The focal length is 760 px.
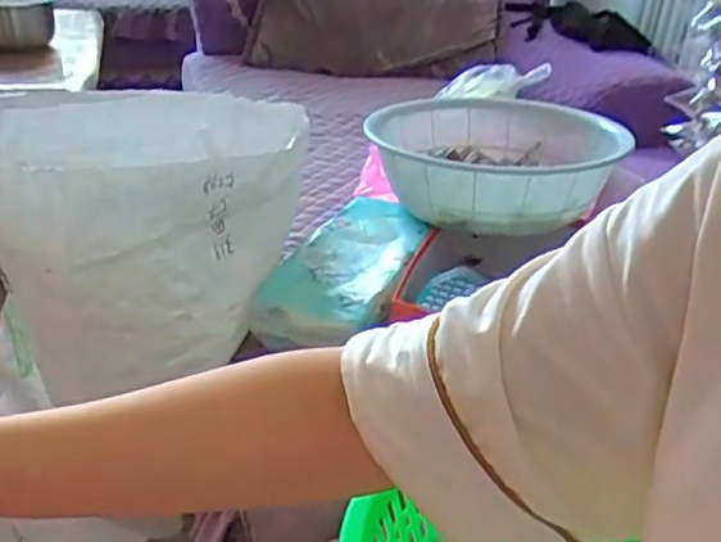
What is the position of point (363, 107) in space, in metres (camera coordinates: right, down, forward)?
(0.006, -0.328, 1.518)

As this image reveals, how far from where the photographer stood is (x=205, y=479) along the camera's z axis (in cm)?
34.9

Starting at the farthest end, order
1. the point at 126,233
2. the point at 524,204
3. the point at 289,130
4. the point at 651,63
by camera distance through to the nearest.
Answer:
1. the point at 651,63
2. the point at 289,130
3. the point at 524,204
4. the point at 126,233

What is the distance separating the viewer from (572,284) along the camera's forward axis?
0.295m

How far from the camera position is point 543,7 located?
188.6 centimetres

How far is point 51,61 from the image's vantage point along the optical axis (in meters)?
1.621

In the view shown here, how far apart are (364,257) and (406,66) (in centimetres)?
92.0

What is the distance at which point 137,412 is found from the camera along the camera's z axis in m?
0.351

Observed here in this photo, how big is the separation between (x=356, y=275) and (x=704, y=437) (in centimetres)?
62.0

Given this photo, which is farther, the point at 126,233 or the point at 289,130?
the point at 289,130

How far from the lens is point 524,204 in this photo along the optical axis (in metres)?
0.834

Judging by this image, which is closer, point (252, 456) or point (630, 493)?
point (630, 493)

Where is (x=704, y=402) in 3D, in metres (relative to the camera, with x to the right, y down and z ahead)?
(0.119, 0.046, 0.262)

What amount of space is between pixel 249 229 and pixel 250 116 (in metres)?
0.223

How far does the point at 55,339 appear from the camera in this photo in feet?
2.370

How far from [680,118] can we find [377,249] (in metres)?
0.425

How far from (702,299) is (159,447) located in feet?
0.773

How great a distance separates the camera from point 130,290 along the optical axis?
72.9cm

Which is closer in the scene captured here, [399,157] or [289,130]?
[399,157]

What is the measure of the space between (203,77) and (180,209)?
1.049 m

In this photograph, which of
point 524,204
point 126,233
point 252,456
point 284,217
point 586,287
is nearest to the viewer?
point 586,287

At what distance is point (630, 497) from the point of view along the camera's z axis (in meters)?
0.296

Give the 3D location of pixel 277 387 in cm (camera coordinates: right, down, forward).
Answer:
(-4.0, 5.6, 36.2)
